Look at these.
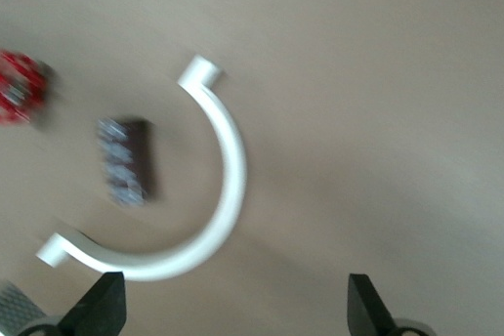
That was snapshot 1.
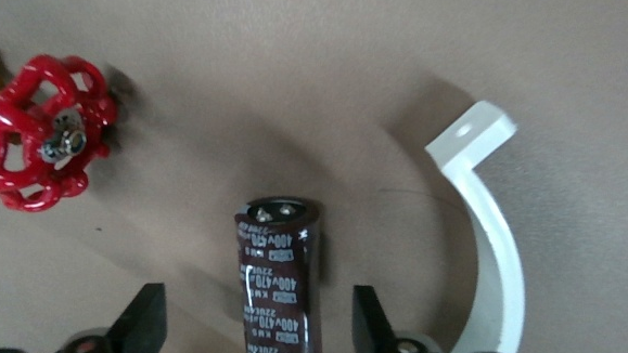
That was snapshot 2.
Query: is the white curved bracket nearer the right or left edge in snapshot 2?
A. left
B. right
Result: B
